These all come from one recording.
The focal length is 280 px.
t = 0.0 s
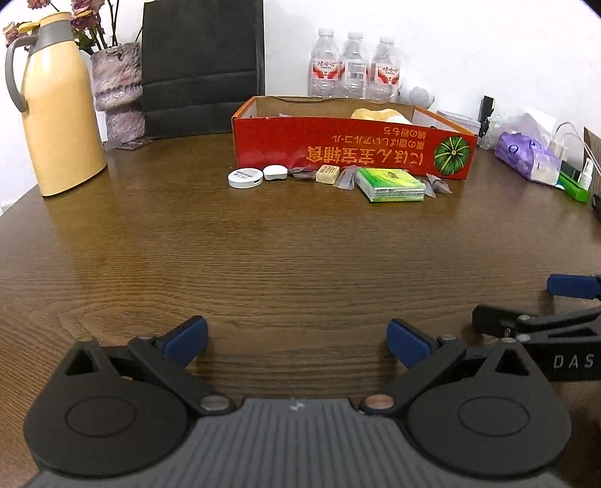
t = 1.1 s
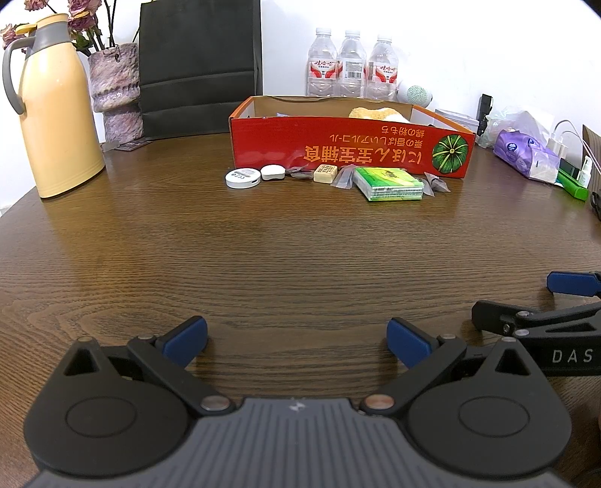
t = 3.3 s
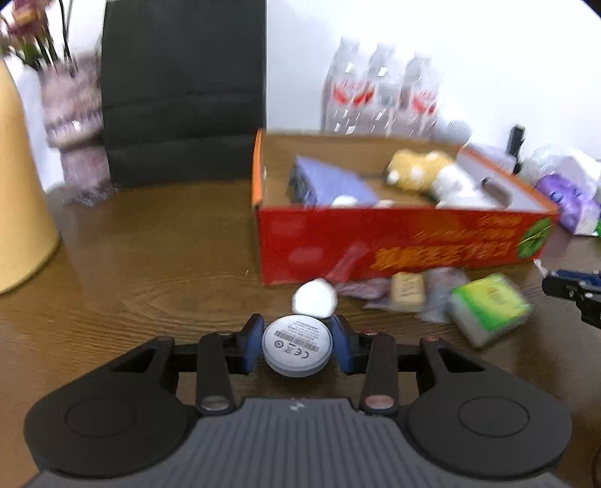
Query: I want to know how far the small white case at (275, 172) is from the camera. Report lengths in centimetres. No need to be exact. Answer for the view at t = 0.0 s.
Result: about 31 centimetres
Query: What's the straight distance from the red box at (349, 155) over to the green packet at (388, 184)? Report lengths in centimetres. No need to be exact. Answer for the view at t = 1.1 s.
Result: about 8 centimetres
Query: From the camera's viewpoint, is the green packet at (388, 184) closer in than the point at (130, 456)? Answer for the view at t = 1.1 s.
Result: nope
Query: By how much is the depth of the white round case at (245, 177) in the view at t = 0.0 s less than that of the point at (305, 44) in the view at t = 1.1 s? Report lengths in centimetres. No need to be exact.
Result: 20 centimetres
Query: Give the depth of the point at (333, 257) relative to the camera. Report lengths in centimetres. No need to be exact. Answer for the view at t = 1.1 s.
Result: about 21 centimetres
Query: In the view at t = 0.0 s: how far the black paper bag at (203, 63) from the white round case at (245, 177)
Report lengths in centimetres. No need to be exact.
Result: about 34 centimetres
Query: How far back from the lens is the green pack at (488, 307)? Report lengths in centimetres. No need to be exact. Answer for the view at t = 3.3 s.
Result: about 18 centimetres
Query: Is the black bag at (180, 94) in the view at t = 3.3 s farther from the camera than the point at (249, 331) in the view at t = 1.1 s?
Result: yep
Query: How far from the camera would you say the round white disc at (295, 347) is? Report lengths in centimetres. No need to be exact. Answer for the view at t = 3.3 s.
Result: about 13 centimetres
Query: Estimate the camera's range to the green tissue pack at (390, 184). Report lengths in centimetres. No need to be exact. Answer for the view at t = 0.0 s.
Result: about 28 centimetres
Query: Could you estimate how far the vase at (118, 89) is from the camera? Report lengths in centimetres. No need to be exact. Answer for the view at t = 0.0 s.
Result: about 44 centimetres
